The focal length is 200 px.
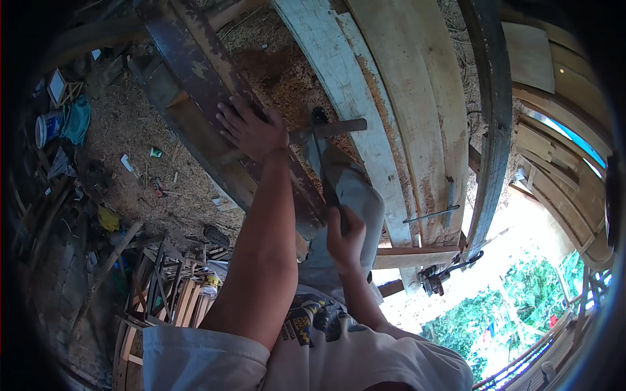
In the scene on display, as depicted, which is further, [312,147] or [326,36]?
[312,147]

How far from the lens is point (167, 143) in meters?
0.965

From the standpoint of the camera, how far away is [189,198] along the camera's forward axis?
1278mm

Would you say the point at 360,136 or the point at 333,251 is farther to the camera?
the point at 360,136

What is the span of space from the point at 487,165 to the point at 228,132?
89.6 centimetres

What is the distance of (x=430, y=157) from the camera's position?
53.6cm

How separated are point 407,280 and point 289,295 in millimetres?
1145

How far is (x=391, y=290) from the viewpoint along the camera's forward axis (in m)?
1.286

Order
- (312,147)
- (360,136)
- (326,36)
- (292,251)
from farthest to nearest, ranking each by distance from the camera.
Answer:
(312,147) > (360,136) > (326,36) > (292,251)

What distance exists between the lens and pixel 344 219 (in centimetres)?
36.6

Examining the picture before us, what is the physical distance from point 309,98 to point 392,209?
23.23 inches

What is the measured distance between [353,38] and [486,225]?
112.5cm

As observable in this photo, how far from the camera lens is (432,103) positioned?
423mm

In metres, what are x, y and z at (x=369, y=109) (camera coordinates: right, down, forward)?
(0.129, -0.223, 0.434)

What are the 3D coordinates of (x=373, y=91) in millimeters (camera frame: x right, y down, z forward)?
(137, -262, 409)

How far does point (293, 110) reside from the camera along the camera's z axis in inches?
34.33

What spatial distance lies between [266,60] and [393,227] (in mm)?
862

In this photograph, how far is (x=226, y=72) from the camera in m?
0.332

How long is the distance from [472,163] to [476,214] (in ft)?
0.898

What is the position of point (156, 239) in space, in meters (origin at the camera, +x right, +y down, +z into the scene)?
(-1.661, 0.389, 1.562)

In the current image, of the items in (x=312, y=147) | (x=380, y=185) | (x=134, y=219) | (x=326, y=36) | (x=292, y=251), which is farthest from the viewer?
(x=134, y=219)

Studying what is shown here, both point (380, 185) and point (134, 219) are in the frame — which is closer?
point (380, 185)

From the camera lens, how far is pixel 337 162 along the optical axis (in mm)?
749
